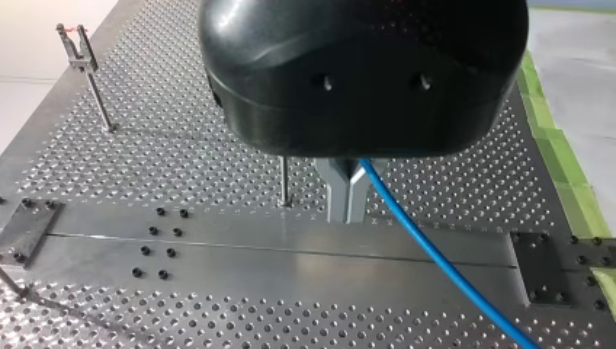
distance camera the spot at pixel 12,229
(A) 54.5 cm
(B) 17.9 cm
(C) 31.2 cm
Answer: A
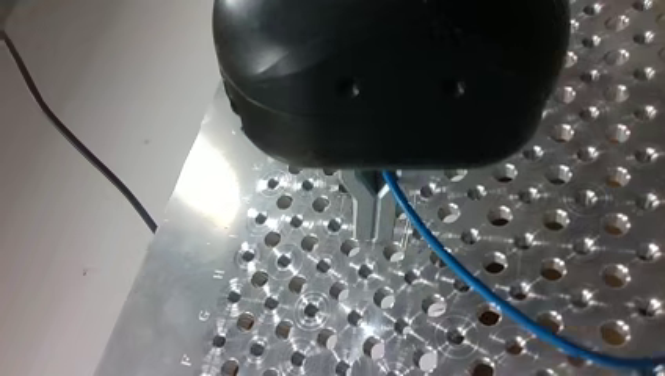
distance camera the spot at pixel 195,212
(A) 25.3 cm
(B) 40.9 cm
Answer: A
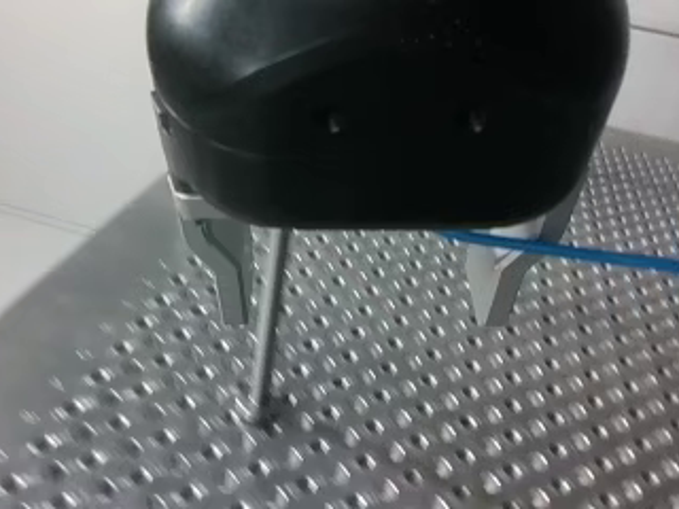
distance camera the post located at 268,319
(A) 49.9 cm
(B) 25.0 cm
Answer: B
